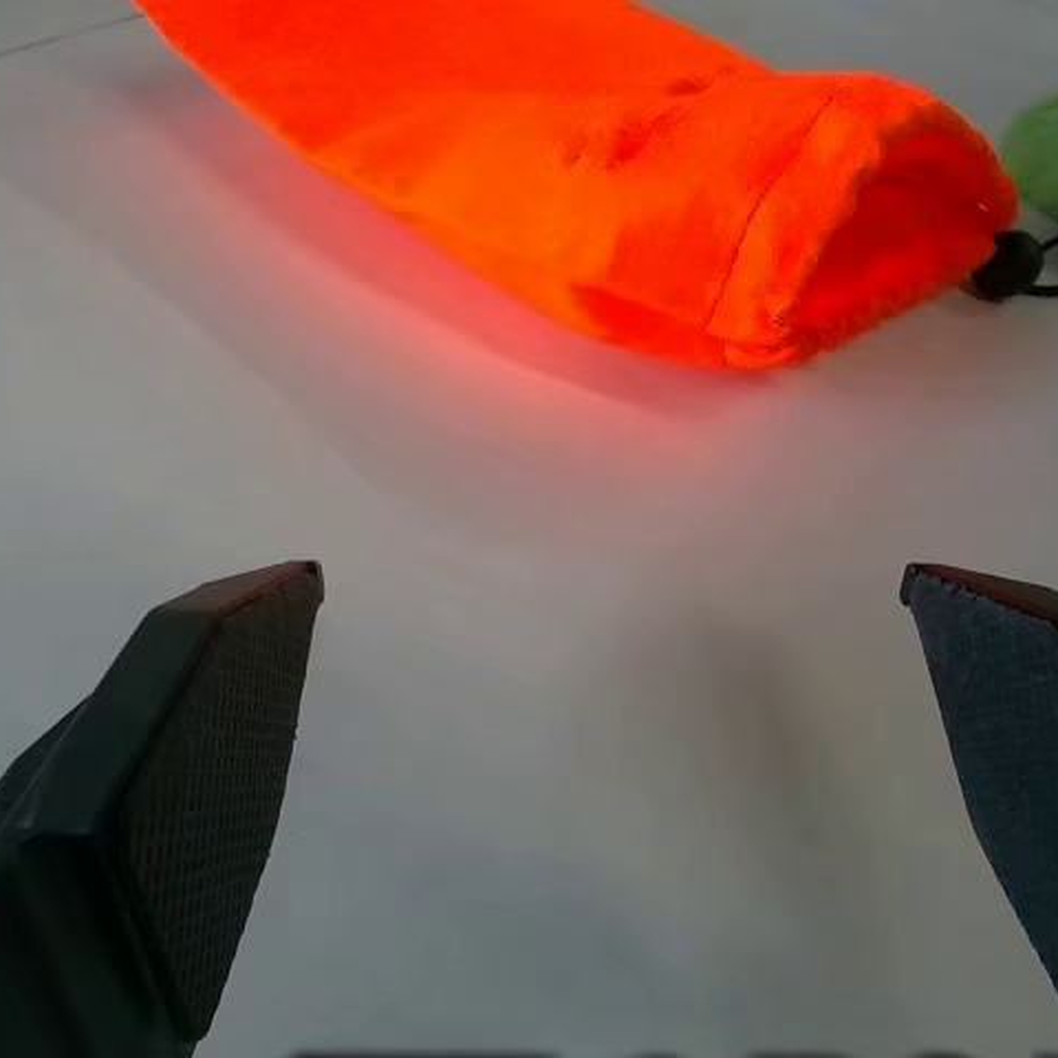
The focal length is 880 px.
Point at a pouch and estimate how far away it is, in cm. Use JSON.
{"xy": [602, 155], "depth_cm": 15.7}
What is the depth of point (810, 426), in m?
0.188
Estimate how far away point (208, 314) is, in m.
0.197
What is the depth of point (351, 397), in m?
0.183
